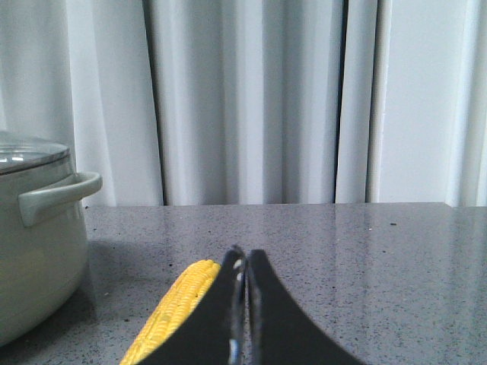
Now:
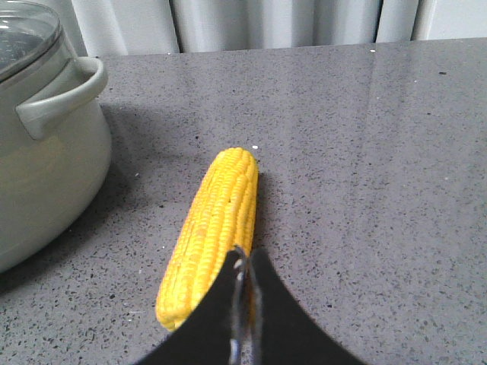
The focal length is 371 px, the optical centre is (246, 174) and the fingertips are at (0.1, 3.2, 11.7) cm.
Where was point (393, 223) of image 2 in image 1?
[358, 335]
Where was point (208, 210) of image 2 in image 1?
[175, 301]
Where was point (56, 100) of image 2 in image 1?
[54, 191]
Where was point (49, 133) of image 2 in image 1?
[39, 225]
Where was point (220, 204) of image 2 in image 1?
[187, 297]
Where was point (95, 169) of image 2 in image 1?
[68, 275]
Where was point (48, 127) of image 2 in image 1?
[41, 216]
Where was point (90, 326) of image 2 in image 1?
out of view
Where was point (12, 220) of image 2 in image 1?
out of view
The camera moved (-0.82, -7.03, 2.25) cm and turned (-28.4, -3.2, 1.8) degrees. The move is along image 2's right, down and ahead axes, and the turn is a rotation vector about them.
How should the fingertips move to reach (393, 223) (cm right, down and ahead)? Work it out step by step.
Same point in image 1: (358, 335)
Lens distortion: small
Without the rotation = (358, 335) rotated by (28.4, 3.2, -1.8) degrees = (373, 139)
Shift in y = 139 - 223 = -84 px
Pixels from centre = 139 - 174 = -35 px
Depth = (focal length * move down - pixels from centre * move ahead) / shift = (371 * (-7.03) - (-35) * 2.25) / (-84) = (-2608.13 - (-78.75)) / (-84) = -2529.38 / (-84) = 30.1 cm
Right of the camera = (x - centre x) * depth / focal length = (393 - 246) * 30.1 / 371 = 11.9 cm
Down from the camera = (y - centre y) * depth / focal length = (223 - 174) * 30.1 / 371 = 4.0 cm
From the fingertips = (right, down, depth) - fingertips = (11.9, 4.0, 30.1) - (0.1, 3.2, 11.7) = (11.8, 0.8, 18.4) cm
If I closed now, would that point be between the fingertips? no
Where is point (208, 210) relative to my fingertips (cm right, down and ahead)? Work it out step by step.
Same point in image 1: (175, 301)
Lens distortion: small
Without the rotation = (175, 301) rotated by (28.4, 3.2, -1.8) degrees = (200, 113)
Shift in y = 113 - 210 = -97 px
Pixels from centre = 113 - 174 = -61 px
Depth = (focal length * move down - pixels from centre * move ahead) / shift = (371 * (-7.03) - (-61) * 2.25) / (-97) = (-2608.13 - (-137.25)) / (-97) = -2470.88 / (-97) = 25.5 cm
Right of the camera = (x - centre x) * depth / focal length = (208 - 246) * 25.5 / 371 = -2.6 cm
Down from the camera = (y - centre y) * depth / focal length = (210 - 174) * 25.5 / 371 = 2.5 cm
From the fingertips = (right, down, depth) - fingertips = (-2.6, 2.5, 25.5) - (0.1, 3.2, 11.7) = (-2.7, -0.7, 13.8) cm
If I closed now, would that point be between the fingertips? no
